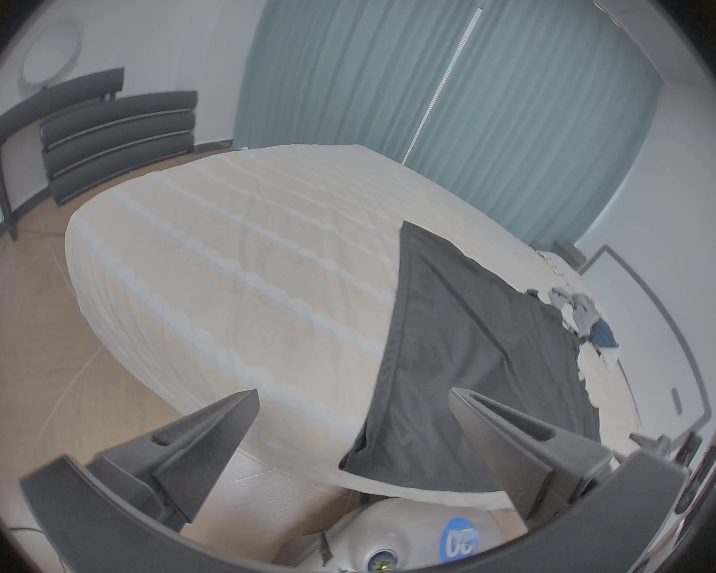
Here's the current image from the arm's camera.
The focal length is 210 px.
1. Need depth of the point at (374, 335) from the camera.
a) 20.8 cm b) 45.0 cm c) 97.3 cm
a)
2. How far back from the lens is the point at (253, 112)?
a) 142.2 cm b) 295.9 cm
a)
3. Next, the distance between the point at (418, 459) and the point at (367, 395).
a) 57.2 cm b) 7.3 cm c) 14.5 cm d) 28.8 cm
b)
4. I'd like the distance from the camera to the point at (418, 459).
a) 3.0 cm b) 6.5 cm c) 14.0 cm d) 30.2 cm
c)
